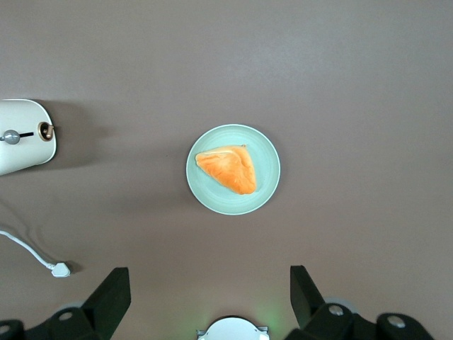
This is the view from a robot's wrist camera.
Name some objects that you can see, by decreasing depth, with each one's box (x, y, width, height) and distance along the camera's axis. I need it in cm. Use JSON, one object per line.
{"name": "white power plug", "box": [0, 230, 71, 48], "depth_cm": 63.7}
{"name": "light green plate", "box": [186, 124, 94, 91], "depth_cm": 60.4}
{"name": "golden bread pastry", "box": [195, 145, 61, 50], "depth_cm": 55.4}

